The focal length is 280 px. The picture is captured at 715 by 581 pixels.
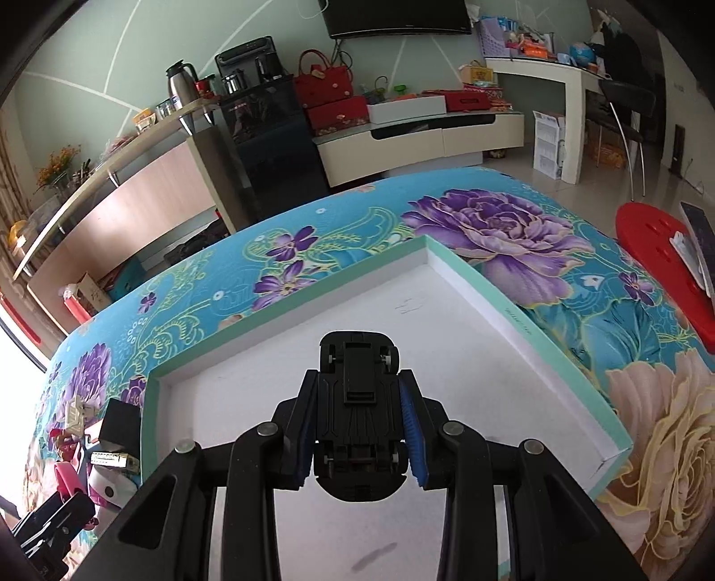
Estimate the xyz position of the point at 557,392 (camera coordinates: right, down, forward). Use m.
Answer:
(0.129, 0.055, 0.136)

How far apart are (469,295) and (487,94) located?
1.768m

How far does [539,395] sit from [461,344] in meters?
0.068

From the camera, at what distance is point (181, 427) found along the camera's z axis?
187 mm

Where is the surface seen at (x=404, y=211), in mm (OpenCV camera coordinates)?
(58, -116, 315)

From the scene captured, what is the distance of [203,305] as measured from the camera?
0.292 m

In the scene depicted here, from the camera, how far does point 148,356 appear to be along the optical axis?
259mm

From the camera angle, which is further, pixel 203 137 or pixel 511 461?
pixel 203 137

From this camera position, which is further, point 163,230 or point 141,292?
point 163,230

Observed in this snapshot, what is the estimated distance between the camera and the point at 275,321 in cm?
22.4

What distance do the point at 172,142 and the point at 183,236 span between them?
594mm

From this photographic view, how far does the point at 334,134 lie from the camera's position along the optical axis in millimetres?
1138

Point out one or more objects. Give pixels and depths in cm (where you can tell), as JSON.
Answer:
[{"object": "white-lined shallow box", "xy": [469, 285], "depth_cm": 20.0}, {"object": "red stool", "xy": [661, 264]}, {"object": "black toy car", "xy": [360, 419], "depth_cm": 9.3}]

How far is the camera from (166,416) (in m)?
0.193

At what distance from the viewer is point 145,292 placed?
350 mm

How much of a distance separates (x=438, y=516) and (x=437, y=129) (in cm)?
150.0

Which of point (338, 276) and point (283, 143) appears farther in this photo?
point (283, 143)

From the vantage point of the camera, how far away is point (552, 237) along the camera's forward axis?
0.755ft
